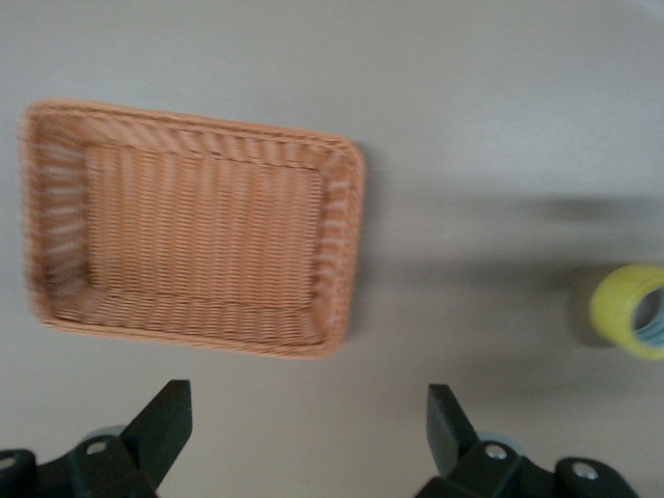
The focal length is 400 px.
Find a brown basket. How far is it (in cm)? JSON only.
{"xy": [181, 228], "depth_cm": 47.6}
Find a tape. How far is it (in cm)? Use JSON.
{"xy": [633, 289], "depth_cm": 46.8}
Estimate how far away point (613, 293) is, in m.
0.49
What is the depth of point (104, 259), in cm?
48.0
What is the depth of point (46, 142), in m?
0.41
